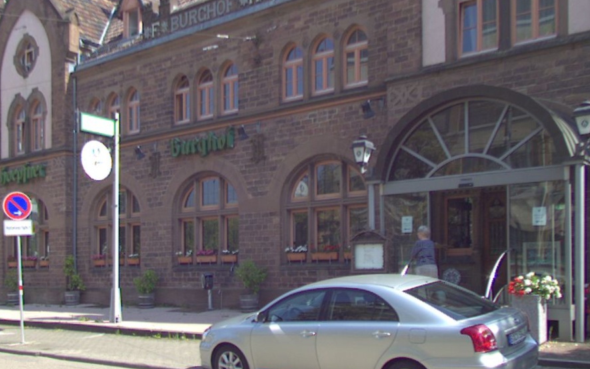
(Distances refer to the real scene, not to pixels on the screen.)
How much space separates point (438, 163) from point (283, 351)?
770 cm

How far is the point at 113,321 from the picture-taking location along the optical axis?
15.6 m

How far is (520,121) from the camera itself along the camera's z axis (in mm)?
14064

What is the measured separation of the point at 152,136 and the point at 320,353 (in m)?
13.7

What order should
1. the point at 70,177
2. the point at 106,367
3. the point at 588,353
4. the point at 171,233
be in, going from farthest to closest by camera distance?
the point at 70,177 → the point at 171,233 → the point at 106,367 → the point at 588,353

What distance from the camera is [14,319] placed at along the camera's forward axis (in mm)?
18067

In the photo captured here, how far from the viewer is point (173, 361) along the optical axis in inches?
439

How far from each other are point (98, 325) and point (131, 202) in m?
6.43

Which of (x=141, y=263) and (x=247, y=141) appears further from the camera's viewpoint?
(x=141, y=263)

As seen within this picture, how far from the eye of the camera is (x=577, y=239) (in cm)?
1101

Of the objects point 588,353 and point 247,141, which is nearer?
point 588,353

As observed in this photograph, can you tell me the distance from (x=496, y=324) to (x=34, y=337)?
11960 millimetres

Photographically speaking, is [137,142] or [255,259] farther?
[137,142]

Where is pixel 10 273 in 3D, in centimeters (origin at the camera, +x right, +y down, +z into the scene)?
(-1027, 305, 2286)

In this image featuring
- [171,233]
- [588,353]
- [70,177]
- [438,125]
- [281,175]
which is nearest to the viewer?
[588,353]

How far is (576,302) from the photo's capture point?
1249 cm

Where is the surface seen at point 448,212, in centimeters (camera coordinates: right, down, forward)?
(327, 62, 1490)

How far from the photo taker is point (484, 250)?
14294 millimetres

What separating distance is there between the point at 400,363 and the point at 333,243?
32.1 ft

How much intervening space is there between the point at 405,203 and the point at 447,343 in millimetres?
8038

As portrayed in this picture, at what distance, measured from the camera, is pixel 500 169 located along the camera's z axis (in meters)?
12.0

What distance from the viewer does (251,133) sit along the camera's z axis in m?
18.3

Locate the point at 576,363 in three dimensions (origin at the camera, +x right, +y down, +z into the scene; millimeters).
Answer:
(3839, 2417, 9436)
